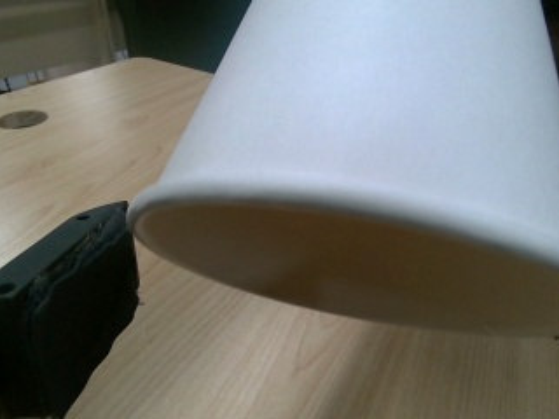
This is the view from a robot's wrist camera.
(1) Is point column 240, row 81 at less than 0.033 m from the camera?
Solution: no
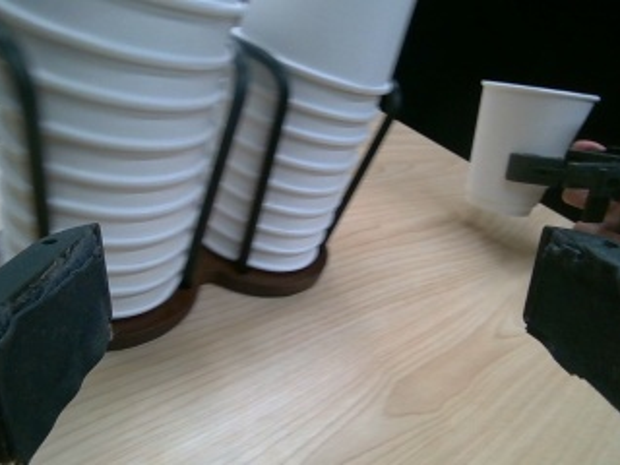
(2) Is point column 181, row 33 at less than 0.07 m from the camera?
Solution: no
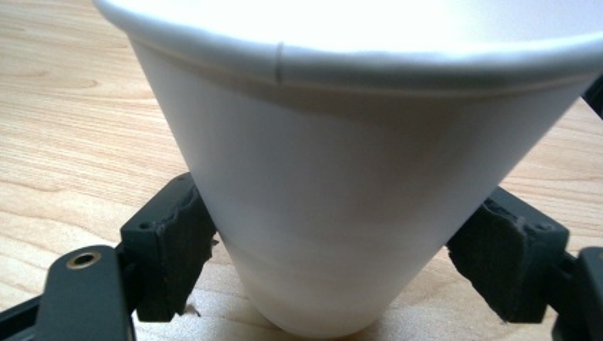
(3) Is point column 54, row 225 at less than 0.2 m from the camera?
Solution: yes
